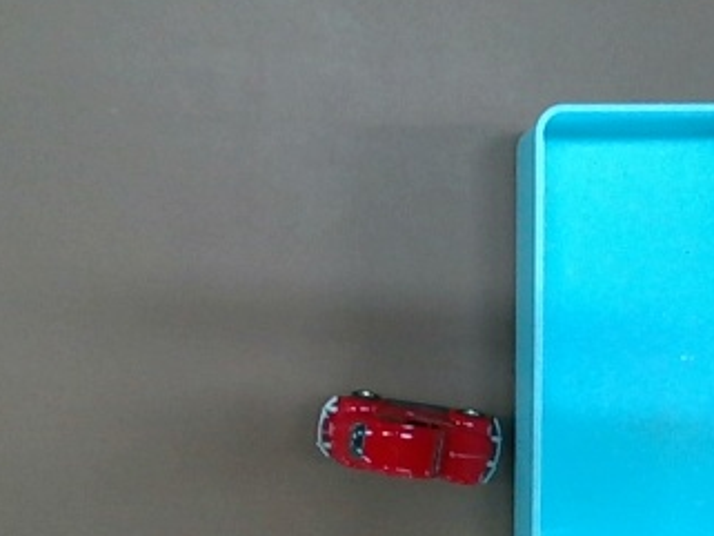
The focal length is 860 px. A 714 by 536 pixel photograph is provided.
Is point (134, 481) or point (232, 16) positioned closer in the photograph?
point (232, 16)

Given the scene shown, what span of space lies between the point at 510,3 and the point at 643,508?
33.9cm

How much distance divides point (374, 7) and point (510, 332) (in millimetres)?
224

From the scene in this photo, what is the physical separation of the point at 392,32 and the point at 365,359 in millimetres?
209

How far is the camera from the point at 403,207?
1.803ft

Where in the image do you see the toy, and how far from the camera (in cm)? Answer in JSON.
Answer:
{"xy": [408, 439], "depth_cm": 52.8}

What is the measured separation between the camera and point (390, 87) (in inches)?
21.27

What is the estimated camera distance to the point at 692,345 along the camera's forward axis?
560mm

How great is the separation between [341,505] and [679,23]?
37.8 cm

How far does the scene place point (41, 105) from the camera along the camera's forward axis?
21.30 inches

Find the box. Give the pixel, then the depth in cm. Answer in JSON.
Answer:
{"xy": [699, 365], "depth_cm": 56.1}

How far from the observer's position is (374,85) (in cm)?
54.0

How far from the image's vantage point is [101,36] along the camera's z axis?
53.6cm

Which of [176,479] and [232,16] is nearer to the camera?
[232,16]

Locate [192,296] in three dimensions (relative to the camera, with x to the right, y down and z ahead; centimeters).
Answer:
(-10.6, 1.9, 55.6)

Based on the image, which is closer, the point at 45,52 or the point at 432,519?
the point at 45,52

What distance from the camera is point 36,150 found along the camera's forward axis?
544 millimetres

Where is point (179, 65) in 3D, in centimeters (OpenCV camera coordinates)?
(-11.2, -12.7, 53.8)

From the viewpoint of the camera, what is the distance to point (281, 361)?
1.842 ft
